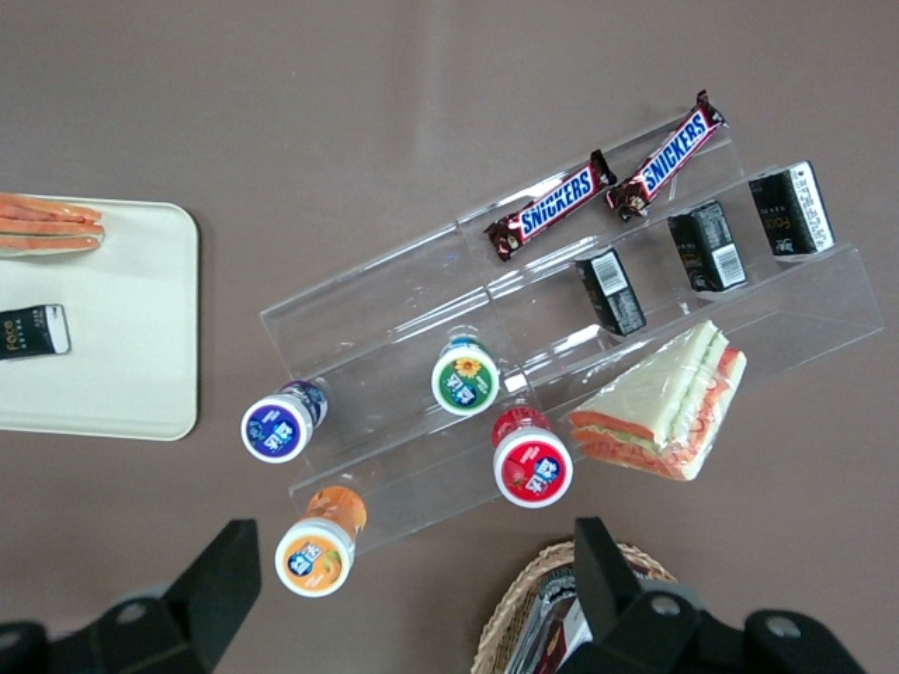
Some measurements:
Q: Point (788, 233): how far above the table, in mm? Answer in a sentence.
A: It's 122 millimeters up.
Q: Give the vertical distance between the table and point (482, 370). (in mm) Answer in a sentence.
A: It's 169 millimeters up.
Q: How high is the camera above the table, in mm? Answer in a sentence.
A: It's 596 millimeters up.
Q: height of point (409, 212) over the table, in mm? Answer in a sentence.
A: Its height is 0 millimeters.
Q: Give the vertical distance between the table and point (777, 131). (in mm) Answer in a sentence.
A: It's 0 millimeters up.
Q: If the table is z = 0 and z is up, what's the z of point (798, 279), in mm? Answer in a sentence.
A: It's 101 millimeters up.
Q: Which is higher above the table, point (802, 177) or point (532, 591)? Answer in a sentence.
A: Point (802, 177) is higher.
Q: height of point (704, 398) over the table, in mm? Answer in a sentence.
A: It's 215 millimeters up.
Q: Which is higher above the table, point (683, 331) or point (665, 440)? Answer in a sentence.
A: It's point (665, 440).
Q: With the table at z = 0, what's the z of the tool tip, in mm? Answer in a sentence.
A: The tips are 449 millimeters up.
